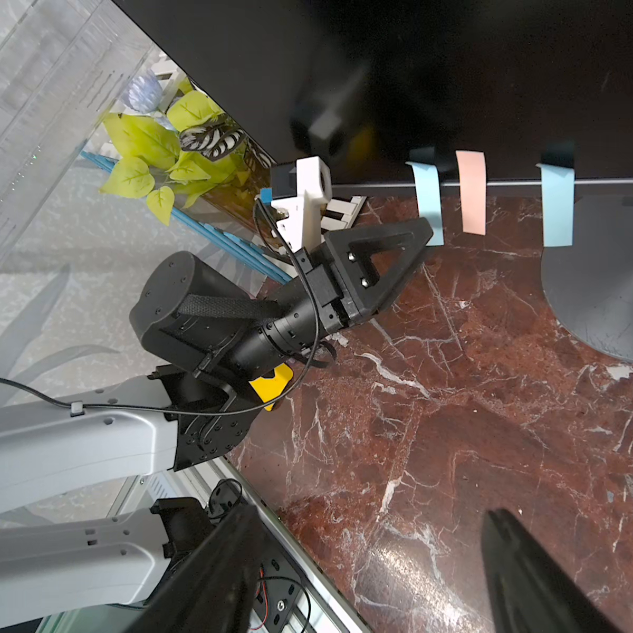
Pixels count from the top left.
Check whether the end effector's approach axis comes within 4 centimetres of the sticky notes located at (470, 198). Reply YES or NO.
NO

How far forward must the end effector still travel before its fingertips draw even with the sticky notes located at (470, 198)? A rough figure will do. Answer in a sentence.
The forward offset of the sticky notes located at (470, 198) from the gripper's fingertips along the gripper's axis is 0.23 metres.

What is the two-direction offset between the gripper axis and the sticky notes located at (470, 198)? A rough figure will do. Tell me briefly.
Move the gripper 0.08 metres right and 0.04 metres up.

